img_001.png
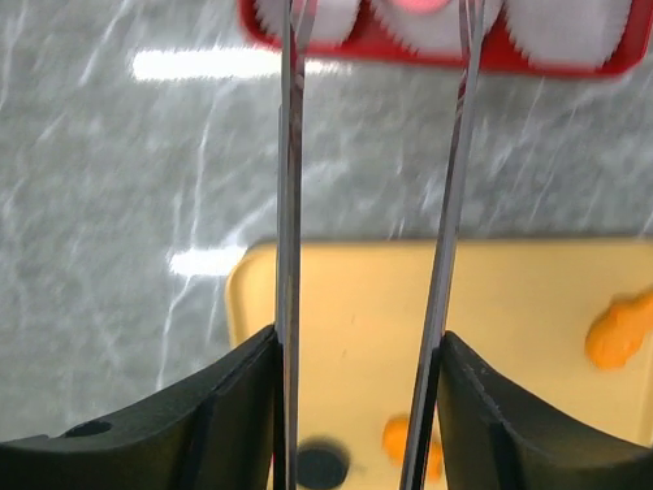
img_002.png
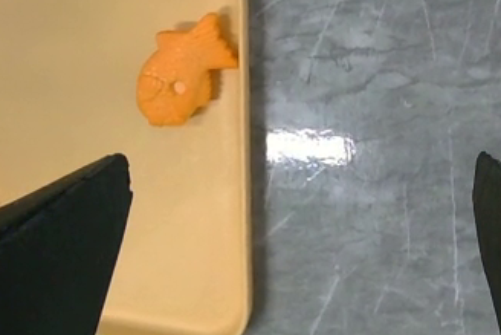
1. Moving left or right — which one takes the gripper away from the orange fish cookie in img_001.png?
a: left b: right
a: left
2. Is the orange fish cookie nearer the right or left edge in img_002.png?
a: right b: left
b: left
